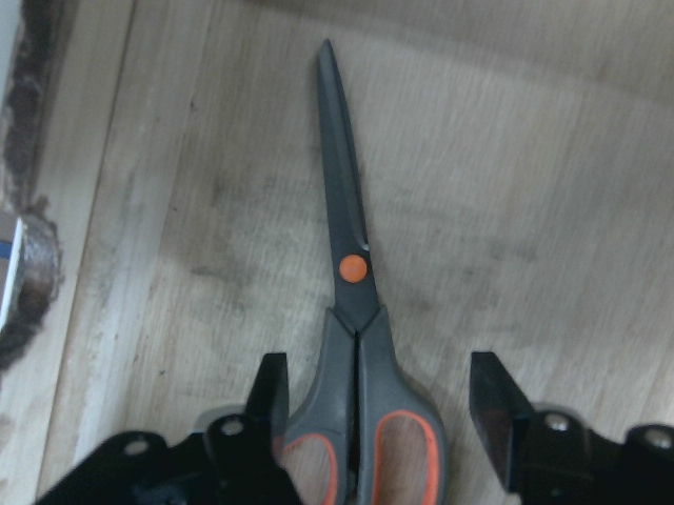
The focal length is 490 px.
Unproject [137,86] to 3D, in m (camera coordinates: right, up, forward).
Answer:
(-0.059, 0.048, 0.141)

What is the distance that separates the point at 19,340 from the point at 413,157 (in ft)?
0.455

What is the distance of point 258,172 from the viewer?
181mm

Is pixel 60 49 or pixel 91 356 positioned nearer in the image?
pixel 60 49

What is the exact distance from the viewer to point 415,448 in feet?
0.638

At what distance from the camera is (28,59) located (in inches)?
4.19

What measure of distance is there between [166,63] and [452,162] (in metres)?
0.105

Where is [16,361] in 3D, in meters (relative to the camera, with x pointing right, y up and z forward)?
(-0.087, -0.029, 0.129)

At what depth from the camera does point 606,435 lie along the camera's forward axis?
200 mm

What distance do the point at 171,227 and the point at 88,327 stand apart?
0.146 ft

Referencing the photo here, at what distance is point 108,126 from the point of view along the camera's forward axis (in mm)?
135

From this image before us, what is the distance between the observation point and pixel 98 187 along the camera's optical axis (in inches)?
5.43

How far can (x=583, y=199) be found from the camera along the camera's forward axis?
7.50 inches

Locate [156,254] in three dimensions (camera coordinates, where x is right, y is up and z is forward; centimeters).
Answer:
(-6.6, -0.1, 17.3)

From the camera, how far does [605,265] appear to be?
0.635ft

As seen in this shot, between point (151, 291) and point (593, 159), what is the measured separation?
0.175 metres

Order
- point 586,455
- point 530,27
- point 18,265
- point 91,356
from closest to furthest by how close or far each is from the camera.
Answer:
point 586,455 < point 18,265 < point 91,356 < point 530,27

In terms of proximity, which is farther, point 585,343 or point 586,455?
point 585,343

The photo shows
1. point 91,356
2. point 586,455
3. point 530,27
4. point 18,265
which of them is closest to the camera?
point 586,455

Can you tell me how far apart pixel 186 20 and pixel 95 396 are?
5.01 inches

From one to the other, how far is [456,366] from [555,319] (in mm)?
44

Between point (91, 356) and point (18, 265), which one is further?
point (91, 356)

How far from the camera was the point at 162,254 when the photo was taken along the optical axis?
0.178m
